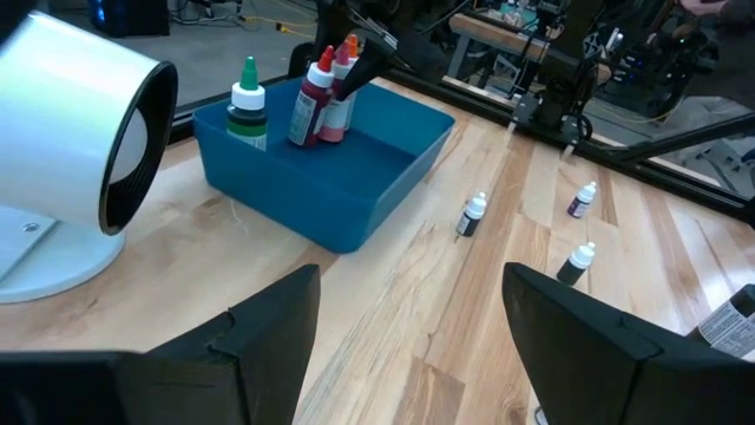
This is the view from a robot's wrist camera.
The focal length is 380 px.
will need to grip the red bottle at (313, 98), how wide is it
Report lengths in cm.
3.2 cm.
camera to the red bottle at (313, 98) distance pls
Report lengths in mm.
427 mm.
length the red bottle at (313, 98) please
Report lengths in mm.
117 mm.
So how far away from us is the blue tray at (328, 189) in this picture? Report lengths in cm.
29.8 cm.
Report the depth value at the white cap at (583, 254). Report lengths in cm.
36.3 cm.
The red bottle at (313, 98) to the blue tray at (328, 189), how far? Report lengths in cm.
17.3 cm.
